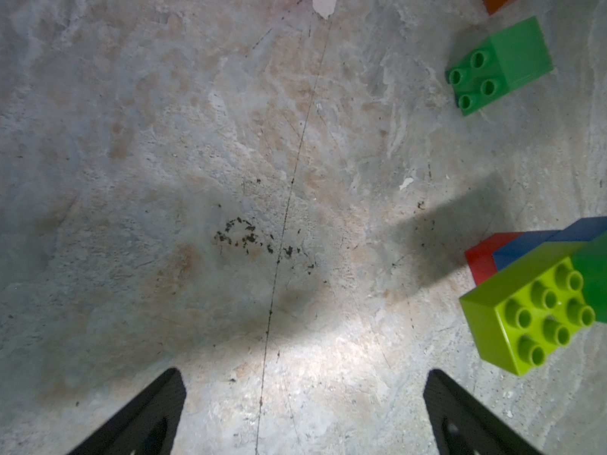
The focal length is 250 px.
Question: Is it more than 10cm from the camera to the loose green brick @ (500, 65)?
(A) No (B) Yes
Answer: B

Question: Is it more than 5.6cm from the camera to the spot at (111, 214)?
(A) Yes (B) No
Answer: A

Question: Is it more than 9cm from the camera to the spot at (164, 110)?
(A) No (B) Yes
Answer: B

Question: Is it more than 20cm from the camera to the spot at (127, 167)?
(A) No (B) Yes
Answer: A

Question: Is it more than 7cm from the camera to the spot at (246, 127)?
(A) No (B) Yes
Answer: B

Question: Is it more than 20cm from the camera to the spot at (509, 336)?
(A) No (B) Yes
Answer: A

